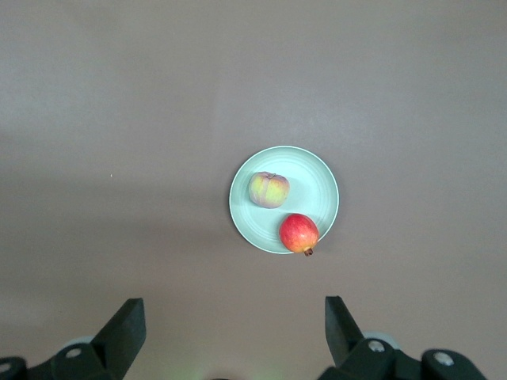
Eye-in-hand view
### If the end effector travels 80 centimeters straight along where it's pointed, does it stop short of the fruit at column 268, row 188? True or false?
False

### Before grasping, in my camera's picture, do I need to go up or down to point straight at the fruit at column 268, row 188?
Up

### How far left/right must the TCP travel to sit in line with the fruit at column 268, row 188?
Right: 3.9 centimeters

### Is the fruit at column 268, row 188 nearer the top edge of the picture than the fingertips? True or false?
True

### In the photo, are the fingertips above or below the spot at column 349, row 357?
Above

